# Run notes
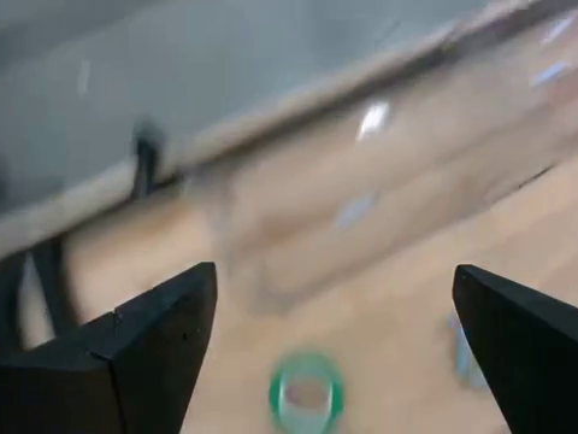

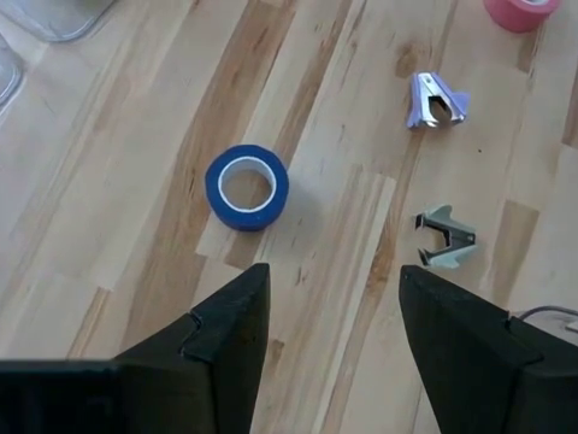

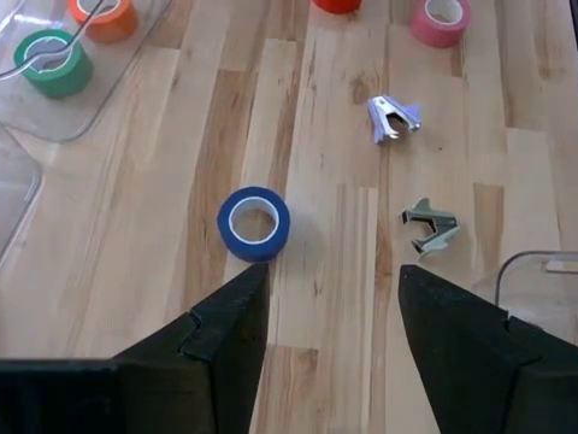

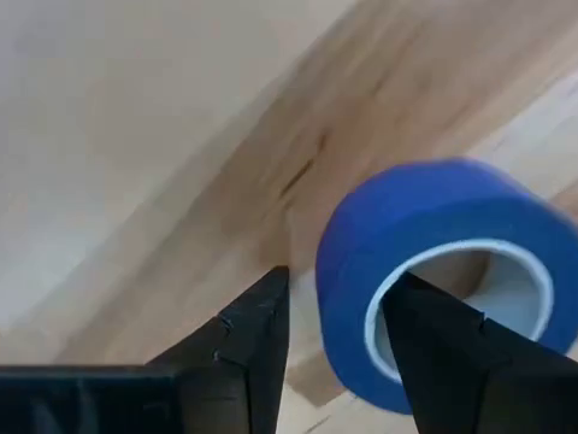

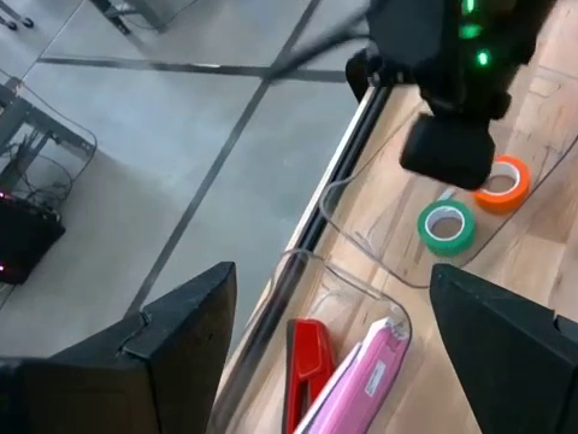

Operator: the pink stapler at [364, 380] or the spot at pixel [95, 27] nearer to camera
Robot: The pink stapler at [364, 380]
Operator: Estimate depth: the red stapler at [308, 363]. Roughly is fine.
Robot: 16 in
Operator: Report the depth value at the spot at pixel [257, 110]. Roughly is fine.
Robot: 86 in
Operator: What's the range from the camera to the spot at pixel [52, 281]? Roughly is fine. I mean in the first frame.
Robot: 15 in
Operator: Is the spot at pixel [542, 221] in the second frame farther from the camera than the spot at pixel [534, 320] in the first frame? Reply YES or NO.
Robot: YES
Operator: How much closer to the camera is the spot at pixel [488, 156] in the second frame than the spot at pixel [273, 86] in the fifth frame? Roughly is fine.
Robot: 74 in
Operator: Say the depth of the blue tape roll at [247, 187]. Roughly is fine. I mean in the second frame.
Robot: 12 in
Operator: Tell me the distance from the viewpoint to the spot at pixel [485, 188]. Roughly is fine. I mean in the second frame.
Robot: 13 in
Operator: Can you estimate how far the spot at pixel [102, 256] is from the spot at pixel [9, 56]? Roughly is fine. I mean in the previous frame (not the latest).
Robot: 2 in
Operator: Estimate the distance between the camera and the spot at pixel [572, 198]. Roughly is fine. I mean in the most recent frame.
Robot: 16 in
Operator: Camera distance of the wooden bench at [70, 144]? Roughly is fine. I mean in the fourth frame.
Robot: 4 in
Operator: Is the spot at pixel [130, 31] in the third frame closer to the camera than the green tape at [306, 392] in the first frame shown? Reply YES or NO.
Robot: NO
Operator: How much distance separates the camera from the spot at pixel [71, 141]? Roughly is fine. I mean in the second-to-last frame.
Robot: 4 in
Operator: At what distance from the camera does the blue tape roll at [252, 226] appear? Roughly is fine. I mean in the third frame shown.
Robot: 14 in
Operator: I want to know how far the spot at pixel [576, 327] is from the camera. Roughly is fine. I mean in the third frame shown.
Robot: 13 in
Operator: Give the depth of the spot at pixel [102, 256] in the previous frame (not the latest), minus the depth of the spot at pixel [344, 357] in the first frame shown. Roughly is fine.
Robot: -9 in
